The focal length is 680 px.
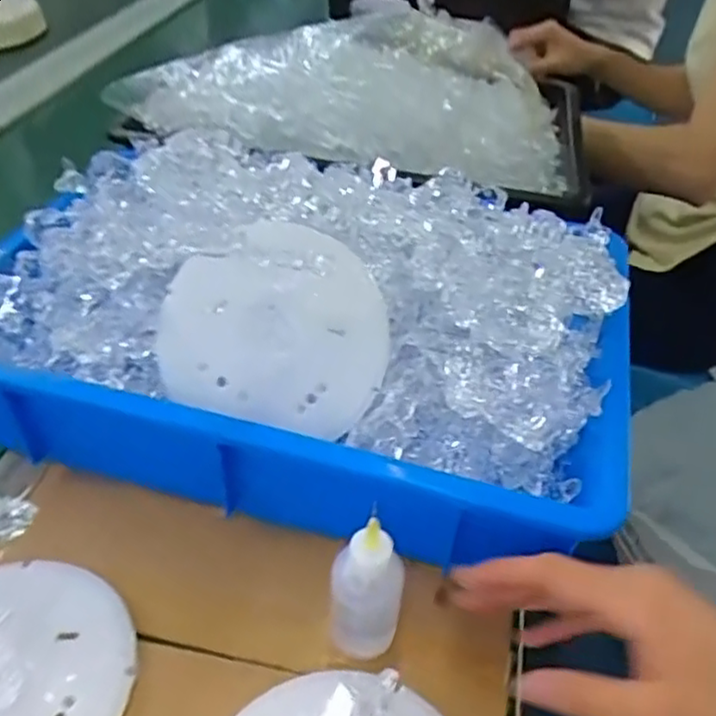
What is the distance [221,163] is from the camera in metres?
0.445

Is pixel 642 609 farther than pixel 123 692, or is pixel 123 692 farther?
pixel 123 692

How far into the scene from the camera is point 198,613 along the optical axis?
372 mm

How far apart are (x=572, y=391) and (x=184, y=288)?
0.227m

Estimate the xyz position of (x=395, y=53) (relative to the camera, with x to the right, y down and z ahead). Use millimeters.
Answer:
(31, -251, 560)

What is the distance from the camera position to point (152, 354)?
401mm

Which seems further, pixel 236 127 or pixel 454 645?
pixel 236 127

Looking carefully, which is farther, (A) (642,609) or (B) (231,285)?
(B) (231,285)

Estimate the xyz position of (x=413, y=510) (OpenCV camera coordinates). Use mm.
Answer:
(28, 77, 344)

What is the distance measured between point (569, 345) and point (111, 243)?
0.298 m

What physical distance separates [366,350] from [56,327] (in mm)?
193

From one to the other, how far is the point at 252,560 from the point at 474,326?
0.186 metres

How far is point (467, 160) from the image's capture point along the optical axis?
58.4cm

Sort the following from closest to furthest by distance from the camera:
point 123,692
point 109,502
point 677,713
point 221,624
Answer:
point 677,713 → point 123,692 → point 221,624 → point 109,502

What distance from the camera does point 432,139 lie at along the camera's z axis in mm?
566

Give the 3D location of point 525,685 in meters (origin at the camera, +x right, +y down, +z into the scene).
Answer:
(0.074, 0.145, 0.302)

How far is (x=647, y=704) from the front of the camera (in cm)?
27.9

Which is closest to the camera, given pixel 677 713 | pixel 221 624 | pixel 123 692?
pixel 677 713

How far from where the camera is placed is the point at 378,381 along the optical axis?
0.381 m

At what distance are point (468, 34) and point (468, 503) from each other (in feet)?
1.441

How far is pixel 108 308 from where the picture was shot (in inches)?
16.53

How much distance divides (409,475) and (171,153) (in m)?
0.285

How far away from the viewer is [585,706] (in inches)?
11.30
